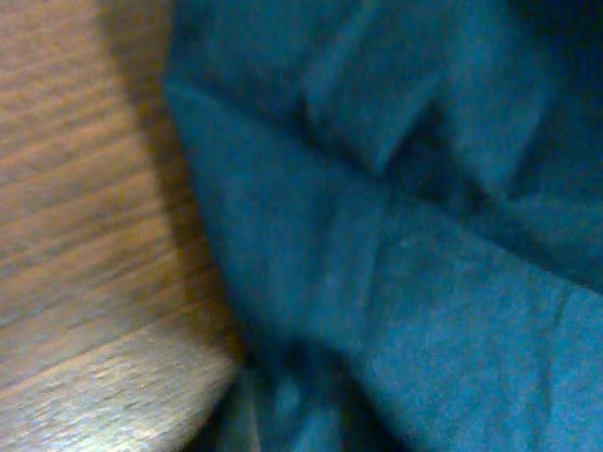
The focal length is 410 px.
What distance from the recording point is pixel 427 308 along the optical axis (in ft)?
0.355

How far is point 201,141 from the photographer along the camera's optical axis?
89mm

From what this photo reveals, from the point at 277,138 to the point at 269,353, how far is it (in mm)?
51

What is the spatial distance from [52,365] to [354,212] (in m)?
0.077

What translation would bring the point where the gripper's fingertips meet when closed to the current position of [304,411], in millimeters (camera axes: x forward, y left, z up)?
(4, -2, -11)

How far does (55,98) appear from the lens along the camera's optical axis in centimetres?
8.1

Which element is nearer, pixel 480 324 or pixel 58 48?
pixel 58 48

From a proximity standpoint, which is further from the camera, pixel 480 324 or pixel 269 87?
pixel 480 324

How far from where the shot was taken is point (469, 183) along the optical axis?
10.5cm

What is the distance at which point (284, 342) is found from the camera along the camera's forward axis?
0.322 ft

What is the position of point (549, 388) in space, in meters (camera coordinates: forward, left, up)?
(0.125, -0.076, -0.050)

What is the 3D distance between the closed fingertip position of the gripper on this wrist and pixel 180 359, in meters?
0.027

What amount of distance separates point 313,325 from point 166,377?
0.121 feet

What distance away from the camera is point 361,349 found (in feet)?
0.342

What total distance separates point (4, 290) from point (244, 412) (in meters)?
0.056

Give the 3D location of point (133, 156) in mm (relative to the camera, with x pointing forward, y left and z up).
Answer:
(86, 36, 15)

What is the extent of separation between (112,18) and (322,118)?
48mm

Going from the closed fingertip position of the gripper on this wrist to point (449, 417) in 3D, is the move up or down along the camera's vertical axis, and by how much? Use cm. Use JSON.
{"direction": "down", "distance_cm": 2.0}

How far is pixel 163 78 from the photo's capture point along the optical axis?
0.279 feet

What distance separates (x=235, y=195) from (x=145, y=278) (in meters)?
0.027

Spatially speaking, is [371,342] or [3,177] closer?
[3,177]

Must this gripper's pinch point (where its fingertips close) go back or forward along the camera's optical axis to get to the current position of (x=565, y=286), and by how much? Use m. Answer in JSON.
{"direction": "forward", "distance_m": 0.026}

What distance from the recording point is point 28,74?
79mm

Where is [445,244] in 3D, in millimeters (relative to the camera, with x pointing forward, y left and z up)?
(107, -38, -5)

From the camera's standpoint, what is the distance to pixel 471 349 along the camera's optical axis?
114 mm
